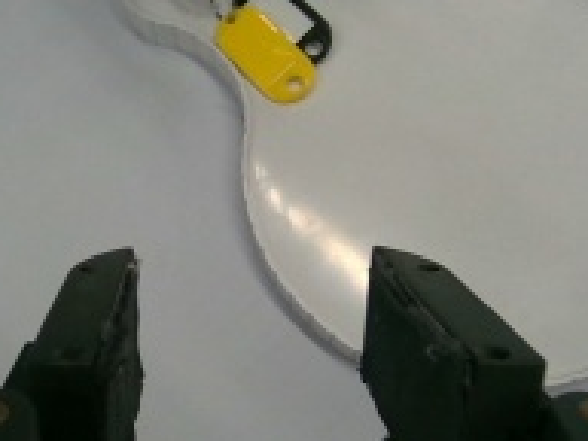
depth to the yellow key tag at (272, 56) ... 270 millimetres.
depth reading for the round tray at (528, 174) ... 254 millimetres.
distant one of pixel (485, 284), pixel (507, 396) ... Pixel (485, 284).
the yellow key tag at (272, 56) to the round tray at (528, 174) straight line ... 106 millimetres.
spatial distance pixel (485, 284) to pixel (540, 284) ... 18 millimetres.
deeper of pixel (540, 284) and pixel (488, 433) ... Pixel (540, 284).
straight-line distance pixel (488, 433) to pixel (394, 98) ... 204 millimetres.
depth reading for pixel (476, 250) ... 244 millimetres.
